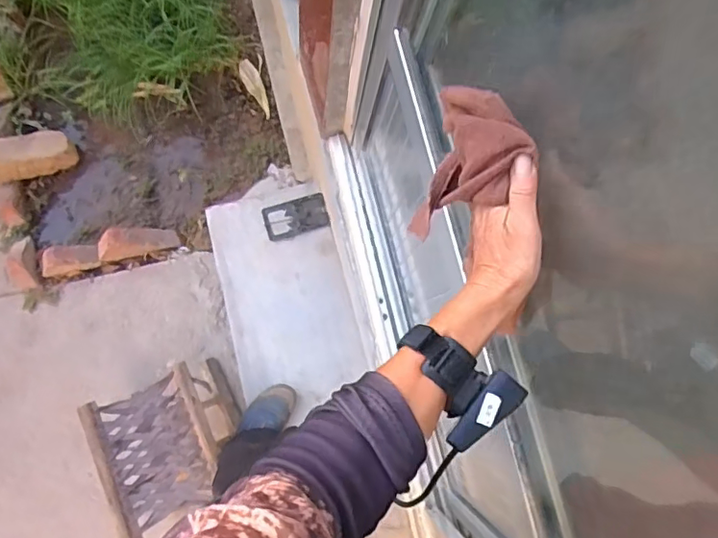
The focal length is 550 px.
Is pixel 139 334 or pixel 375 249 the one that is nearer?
pixel 375 249

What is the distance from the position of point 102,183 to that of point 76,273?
0.854 feet

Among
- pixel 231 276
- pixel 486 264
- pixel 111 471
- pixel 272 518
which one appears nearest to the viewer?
pixel 272 518

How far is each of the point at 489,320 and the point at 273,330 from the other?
3.135ft

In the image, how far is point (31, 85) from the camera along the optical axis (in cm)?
147.8

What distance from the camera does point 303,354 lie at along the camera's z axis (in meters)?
1.338

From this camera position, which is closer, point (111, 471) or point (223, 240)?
point (111, 471)

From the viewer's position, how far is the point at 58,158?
1.437 metres

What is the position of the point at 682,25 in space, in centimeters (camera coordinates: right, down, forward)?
(87.0, -65.7, 156.0)

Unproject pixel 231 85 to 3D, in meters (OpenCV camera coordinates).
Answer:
(-0.377, -0.542, 1.594)

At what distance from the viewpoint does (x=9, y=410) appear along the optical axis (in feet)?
4.645

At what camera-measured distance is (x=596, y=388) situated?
50.95 inches

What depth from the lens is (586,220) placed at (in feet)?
6.179

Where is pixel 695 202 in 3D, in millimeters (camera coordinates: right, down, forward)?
(963, -192, 1666)

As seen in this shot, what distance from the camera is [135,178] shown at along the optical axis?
1.504 meters

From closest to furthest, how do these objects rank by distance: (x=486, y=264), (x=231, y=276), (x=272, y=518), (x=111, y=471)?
(x=272, y=518) → (x=486, y=264) → (x=111, y=471) → (x=231, y=276)

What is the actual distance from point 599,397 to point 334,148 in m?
0.818

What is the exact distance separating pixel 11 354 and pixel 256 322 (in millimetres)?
703

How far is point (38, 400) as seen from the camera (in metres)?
1.427

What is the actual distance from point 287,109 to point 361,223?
1.795 ft

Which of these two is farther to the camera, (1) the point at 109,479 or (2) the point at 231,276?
(2) the point at 231,276

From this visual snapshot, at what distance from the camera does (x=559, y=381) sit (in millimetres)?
1349

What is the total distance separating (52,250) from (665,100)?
178.9cm
